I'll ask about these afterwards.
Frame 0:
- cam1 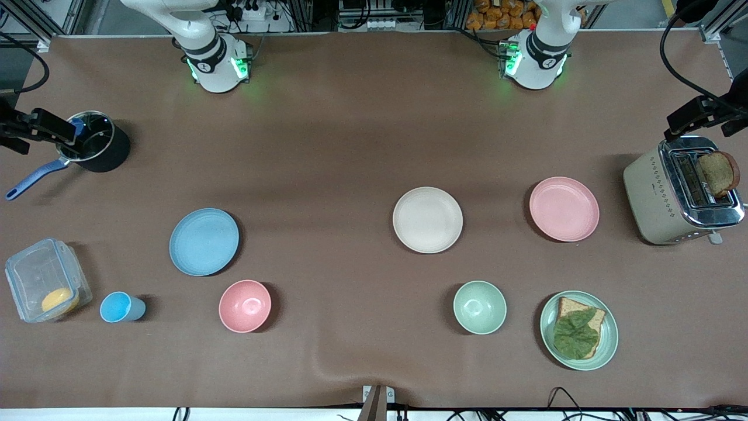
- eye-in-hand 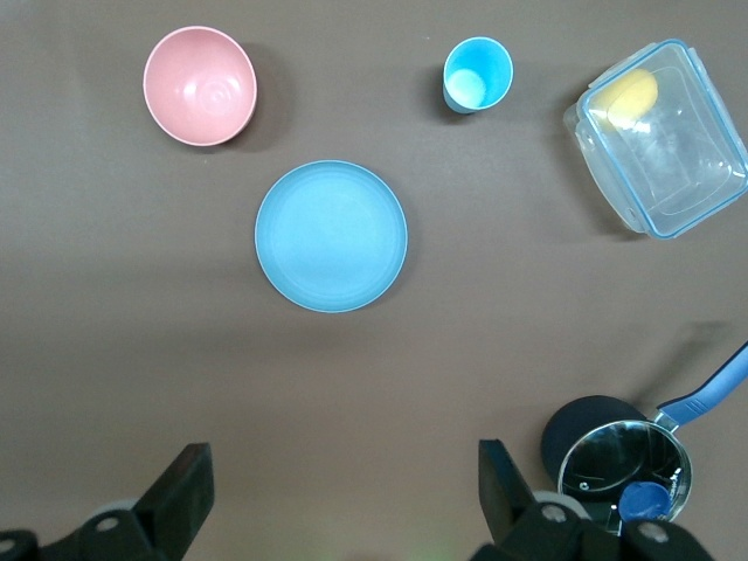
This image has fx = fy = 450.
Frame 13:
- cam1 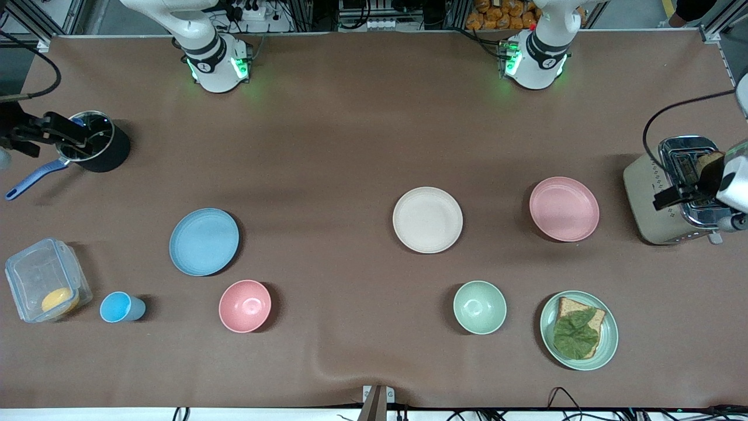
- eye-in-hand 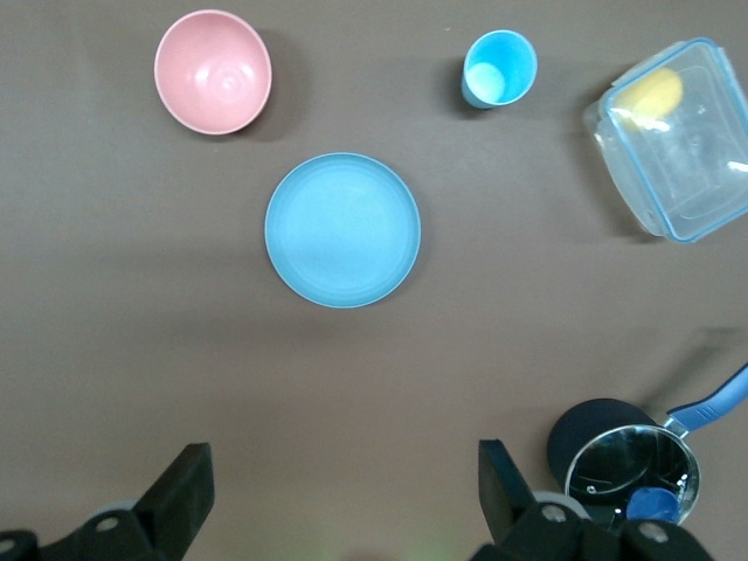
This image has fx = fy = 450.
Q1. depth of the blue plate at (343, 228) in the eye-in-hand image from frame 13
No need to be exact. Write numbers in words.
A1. sixty centimetres

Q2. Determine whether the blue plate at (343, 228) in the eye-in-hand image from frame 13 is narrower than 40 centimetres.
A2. yes

